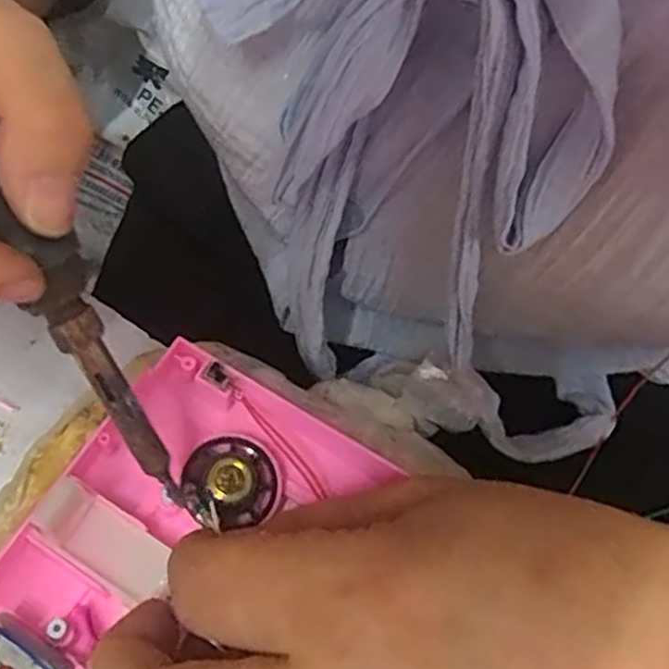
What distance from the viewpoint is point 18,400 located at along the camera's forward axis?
0.262 metres

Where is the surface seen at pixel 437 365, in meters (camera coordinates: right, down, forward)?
(0.031, 0.009, 0.245)

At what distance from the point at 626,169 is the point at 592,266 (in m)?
0.034

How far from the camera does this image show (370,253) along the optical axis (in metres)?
0.263

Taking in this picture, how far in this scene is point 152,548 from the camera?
207 mm

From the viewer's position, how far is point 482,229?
21.9 cm

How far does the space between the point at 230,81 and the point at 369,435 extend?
0.414 feet

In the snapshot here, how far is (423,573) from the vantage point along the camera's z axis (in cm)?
14.6

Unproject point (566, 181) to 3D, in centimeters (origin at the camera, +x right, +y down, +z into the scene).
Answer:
(6.3, -4.4, 21.0)

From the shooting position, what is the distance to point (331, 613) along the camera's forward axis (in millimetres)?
143

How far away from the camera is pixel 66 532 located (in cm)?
20.1

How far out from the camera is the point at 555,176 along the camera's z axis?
0.688 feet

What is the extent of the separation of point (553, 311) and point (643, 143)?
6.7 centimetres

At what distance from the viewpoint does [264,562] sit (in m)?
0.155

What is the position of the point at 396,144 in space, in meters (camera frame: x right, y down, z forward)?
(0.018, -0.060, 0.226)

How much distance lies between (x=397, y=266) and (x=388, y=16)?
9.6cm
